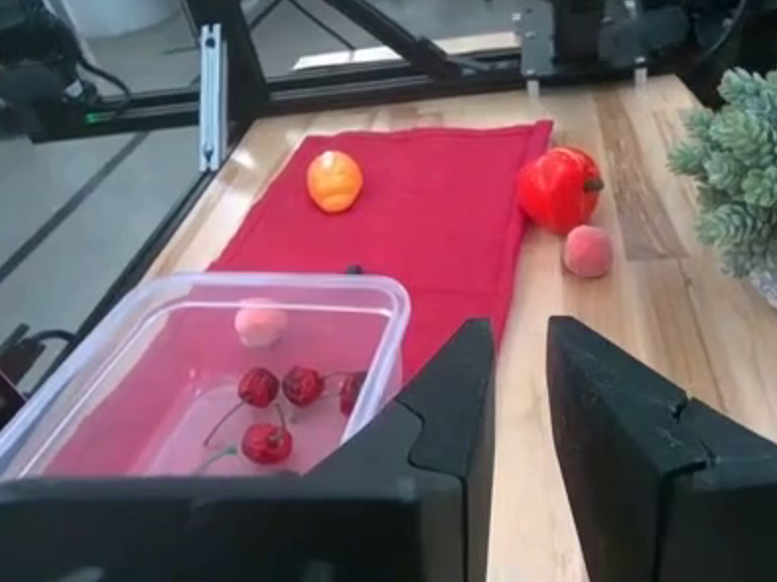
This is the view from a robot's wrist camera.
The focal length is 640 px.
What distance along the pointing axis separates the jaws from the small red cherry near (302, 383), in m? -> ~0.207 meters
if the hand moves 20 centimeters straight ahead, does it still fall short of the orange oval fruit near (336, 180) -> yep
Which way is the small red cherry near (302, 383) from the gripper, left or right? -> left
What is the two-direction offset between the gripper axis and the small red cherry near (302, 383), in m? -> 0.098 meters to the left; 0.150 meters down
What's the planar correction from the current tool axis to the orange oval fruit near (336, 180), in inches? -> 4.3 inches to the left; 3.5 inches down
